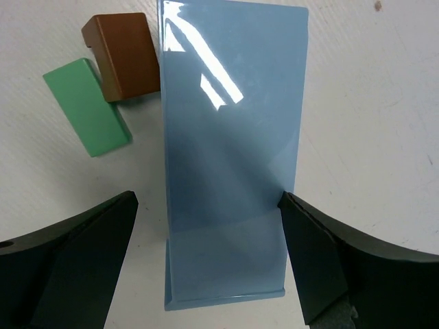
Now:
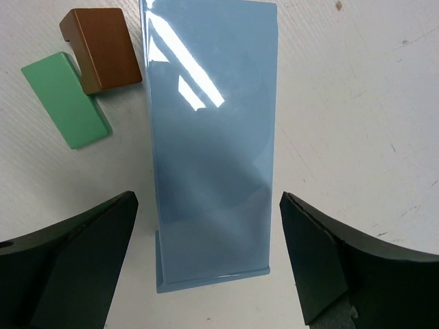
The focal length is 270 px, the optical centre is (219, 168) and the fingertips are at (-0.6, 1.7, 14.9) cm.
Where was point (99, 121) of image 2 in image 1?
[119, 128]
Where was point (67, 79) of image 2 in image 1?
[88, 85]
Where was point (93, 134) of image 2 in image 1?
[113, 141]
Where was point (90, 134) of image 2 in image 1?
[109, 141]
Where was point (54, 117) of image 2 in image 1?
[74, 123]
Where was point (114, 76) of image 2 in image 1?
[136, 84]
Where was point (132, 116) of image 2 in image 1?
[153, 124]
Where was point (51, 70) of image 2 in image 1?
[72, 76]
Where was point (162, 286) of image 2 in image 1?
[170, 303]
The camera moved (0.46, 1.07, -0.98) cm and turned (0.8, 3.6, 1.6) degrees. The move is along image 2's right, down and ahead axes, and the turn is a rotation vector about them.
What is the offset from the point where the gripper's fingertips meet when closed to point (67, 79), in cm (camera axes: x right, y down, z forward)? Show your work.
Same point in image 1: (88, 85)
Lens distortion: small, but the point shifts too little to triangulate reliably
Estimated depth ≈ 17.3 cm
Right of the camera ≈ -9.9 cm
Down from the camera ≈ -5.8 cm
Offset = (right, down, depth) − fingertips = (-9.9, -5.8, 17.3) − (-0.6, 1.7, 14.9) = (-9.3, -7.5, 2.4) cm
Between the fingers? no
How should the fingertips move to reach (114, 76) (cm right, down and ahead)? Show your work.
Same point in image 1: (136, 84)
Lens distortion: small
Without the rotation = (136, 84) rotated by (-0.8, -3.6, -1.6) degrees = (115, 89)
Shift in y = 89 − 76 = 13 px
Pixels from centre = 89 − 168 = -79 px
Depth = (focal length × move down − pixels from centre × move ahead) / shift = (270 × 1.07 − (-79) × (-0.98)) / 13 = (288.9 − 77.42) / 13 = 211.48 / 13 = 16.3 cm
Right of the camera = (x − centre x) × depth / focal length = (114 − 219) × 16.3 / 270 = -6.3 cm
Down from the camera = (y − centre y) × depth / focal length = (76 − 168) × 16.3 / 270 = -5.6 cm
Offset = (right, down, depth) − fingertips = (-6.3, -5.6, 16.3) − (-0.6, 1.7, 14.9) = (-5.7, -7.3, 1.4) cm
Between the fingers? no
